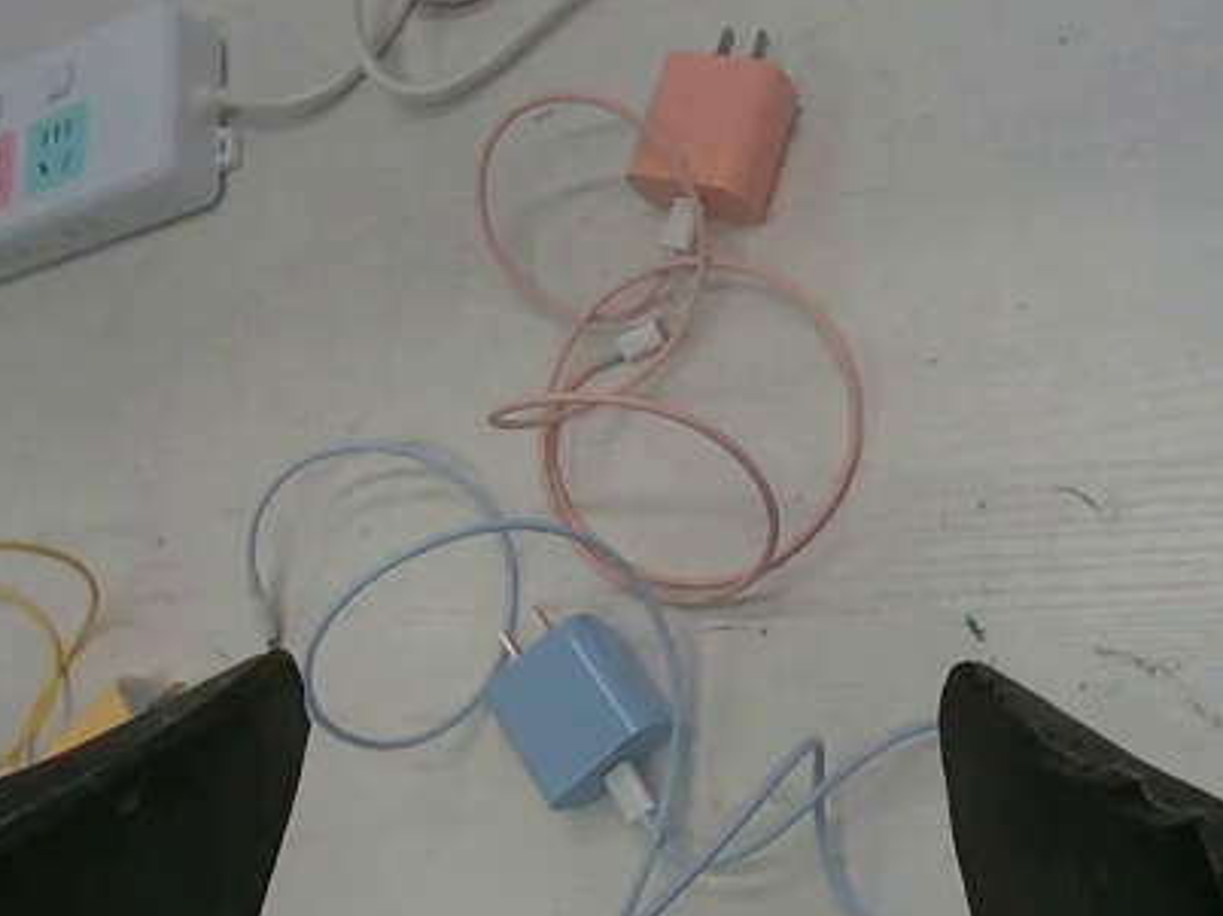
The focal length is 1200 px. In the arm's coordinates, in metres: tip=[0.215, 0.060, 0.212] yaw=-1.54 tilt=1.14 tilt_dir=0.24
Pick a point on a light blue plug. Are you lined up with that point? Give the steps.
Light blue plug: at (579, 707)
Going straight down, the gripper lands at: (947, 750)
Offset right in the image ≈ -0.100 m
Offset up in the image ≈ 0.012 m
Image right, in the arm's axes = (cos(yaw), sin(yaw)) = (cos(-1.54), sin(-1.54)) = (0.031, -1.000)
Image up, in the arm's axes = (-sin(yaw), cos(yaw)) = (1.000, 0.031)
Move = offset right × image right + offset up × image up = -0.100 × (0.031, -1.000) + 0.012 × (1.000, 0.031) = (0.009, 0.100) m
New position = tip + move = (0.215, 0.060) + (0.009, 0.100) = (0.224, 0.160) m
Distance to move = √(0.009² + 0.100²) = 0.100 m
Lined up (within 0.02 m)? 0.100 ≥ 0.02, so no
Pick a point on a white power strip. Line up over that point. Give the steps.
White power strip: at (77, 150)
Going straight down, the gripper lands at: (947, 750)
Offset right in the image ≈ -0.326 m
Offset up in the image ≈ 0.235 m
Image right, in the arm's axes = (cos(yaw), sin(yaw)) = (cos(-1.54), sin(-1.54)) = (0.031, -1.000)
Image up, in the arm's axes = (-sin(yaw), cos(yaw)) = (1.000, 0.031)
Move = offset right × image right + offset up × image up = -0.326 × (0.031, -1.000) + 0.235 × (1.000, 0.031) = (0.225, 0.333) m
New position = tip + move = (0.215, 0.060) + (0.225, 0.333) = (0.440, 0.393) m
Distance to move = √(0.225² + 0.333²) = 0.402 m
Already lined up (within 0.02 m)? 0.402 ≥ 0.02, so no
